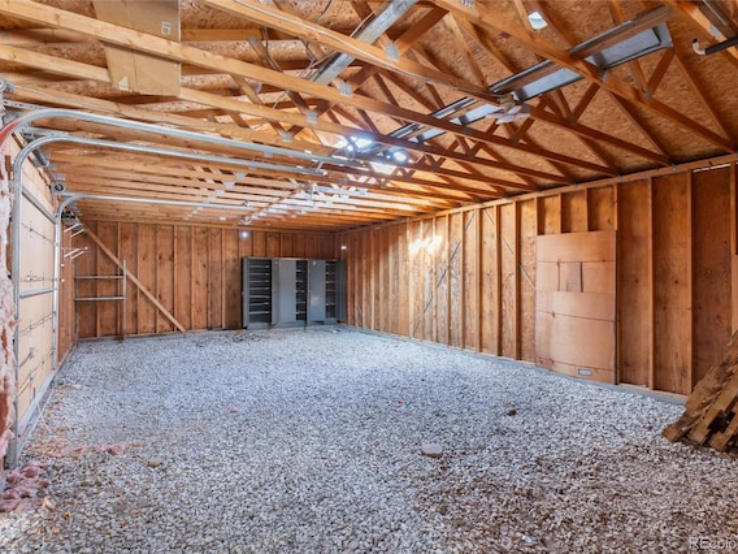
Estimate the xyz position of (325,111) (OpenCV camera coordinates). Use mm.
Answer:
(-447, -1678, 3963)

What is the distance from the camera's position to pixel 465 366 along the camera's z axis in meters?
6.44

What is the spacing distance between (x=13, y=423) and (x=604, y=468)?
4.40 meters

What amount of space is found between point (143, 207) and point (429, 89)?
20.1 ft

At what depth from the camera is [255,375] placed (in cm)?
563

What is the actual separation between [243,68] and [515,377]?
514 centimetres

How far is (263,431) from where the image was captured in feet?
11.6

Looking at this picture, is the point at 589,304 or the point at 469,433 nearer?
the point at 469,433

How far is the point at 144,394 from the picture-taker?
4636 millimetres

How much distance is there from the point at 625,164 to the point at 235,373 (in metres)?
6.05

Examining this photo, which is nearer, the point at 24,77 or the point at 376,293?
the point at 24,77

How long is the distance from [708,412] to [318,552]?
351 centimetres

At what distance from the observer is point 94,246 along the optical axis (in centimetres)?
870

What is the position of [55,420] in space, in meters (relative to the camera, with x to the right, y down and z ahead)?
(-3.07, 1.40, 3.74)

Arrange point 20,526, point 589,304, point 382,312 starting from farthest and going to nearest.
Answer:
point 382,312
point 589,304
point 20,526

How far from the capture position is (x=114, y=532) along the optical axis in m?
2.07

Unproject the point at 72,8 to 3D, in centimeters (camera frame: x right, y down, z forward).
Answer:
(-179, -161, 230)

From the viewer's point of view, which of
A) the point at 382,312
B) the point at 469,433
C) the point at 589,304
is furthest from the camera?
the point at 382,312

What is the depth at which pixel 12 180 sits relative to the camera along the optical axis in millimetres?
3004

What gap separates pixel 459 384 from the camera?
5.30 m

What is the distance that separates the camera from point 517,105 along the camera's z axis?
10.5ft

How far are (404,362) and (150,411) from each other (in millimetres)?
3943
